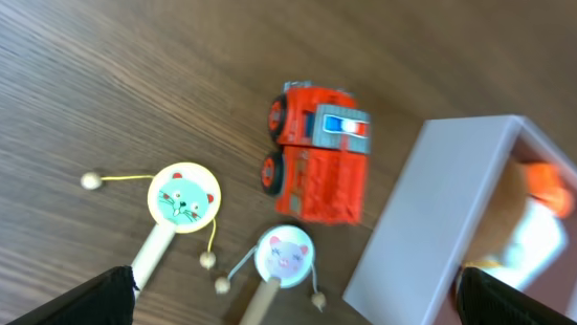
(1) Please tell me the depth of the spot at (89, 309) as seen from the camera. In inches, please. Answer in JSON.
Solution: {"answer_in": 3.0}
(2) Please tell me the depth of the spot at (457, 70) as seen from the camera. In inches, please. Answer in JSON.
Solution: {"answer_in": 13.5}
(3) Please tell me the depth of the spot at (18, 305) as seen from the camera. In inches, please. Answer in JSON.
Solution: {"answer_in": 8.6}
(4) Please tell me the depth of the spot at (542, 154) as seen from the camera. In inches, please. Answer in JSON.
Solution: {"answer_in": 11.0}
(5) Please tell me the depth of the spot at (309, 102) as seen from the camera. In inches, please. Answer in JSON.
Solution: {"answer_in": 9.1}
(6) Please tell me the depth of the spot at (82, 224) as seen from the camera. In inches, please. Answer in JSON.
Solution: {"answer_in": 9.1}
